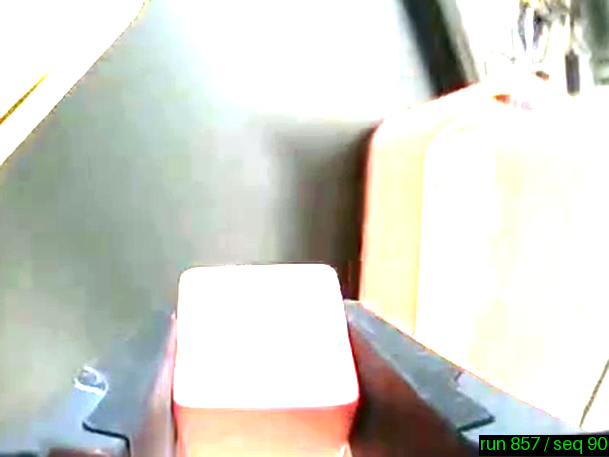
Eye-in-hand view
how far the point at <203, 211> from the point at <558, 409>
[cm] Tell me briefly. ~29.3 centimetres
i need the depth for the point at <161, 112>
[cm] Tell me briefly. 24.3 centimetres or so.
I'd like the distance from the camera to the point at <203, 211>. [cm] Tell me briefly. Approximately 25.8 centimetres.
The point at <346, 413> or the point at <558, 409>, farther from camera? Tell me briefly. The point at <558, 409>, I'd say.
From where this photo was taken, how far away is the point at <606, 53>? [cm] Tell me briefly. Close to 297.8 centimetres.
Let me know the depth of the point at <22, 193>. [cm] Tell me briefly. It's 19.6 centimetres away.
